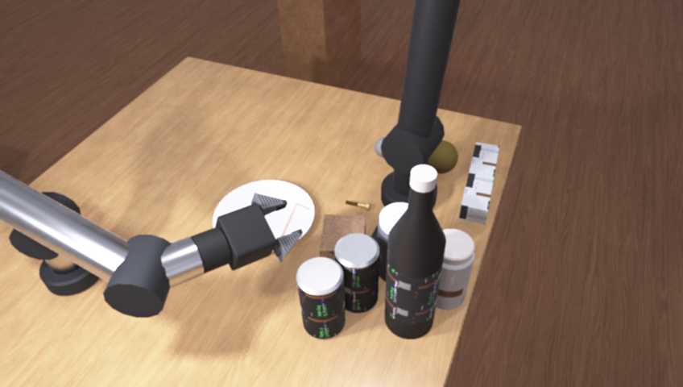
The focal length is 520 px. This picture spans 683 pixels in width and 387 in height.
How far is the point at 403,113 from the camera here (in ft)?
2.79

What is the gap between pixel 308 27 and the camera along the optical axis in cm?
221.4

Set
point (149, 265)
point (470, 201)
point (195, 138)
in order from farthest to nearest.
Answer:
point (195, 138)
point (470, 201)
point (149, 265)

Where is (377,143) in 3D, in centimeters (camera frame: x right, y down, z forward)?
(7.4, -10.2, 108.1)

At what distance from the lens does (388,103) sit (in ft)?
4.09

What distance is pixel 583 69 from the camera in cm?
254.9

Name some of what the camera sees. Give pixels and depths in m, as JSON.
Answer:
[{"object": "jar", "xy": [455, 269], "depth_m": 0.752}, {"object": "can", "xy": [358, 271], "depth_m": 0.750}, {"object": "box", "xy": [479, 183], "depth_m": 0.983}]

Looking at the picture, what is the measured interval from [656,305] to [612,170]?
0.62 m

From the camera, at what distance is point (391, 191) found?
3.206ft

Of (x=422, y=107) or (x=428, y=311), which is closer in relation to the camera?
(x=428, y=311)

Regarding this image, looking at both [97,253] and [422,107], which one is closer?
[97,253]

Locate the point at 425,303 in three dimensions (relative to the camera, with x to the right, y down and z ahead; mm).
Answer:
(117, 153, 733)

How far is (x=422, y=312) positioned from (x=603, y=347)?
1.00 metres

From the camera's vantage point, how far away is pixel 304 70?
2370mm

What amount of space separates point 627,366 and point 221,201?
1195 millimetres

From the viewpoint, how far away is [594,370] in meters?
1.43

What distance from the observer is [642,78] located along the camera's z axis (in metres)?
2.48

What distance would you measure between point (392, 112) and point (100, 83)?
6.330ft
